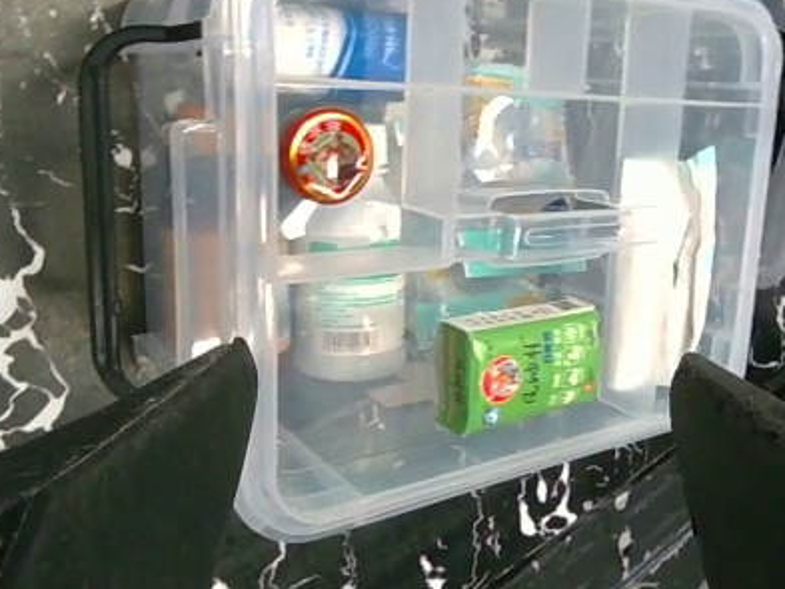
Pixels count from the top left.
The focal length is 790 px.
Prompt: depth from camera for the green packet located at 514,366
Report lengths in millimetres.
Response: 242 millimetres

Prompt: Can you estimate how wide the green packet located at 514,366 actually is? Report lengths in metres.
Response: 0.035 metres

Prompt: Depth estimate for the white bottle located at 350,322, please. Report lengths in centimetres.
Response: 30.8 centimetres

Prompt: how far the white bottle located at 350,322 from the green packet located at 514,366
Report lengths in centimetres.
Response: 9.0 centimetres

